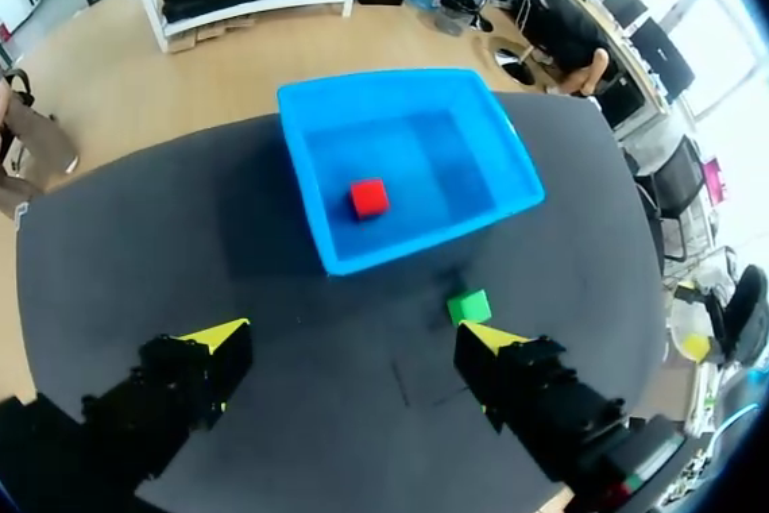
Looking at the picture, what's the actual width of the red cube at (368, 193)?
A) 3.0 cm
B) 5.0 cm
A)

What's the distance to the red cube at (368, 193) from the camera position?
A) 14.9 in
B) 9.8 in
B)

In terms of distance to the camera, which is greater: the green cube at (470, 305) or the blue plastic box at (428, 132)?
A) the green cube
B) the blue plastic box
B)

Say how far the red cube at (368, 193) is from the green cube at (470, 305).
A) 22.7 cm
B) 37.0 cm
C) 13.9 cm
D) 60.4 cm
C)

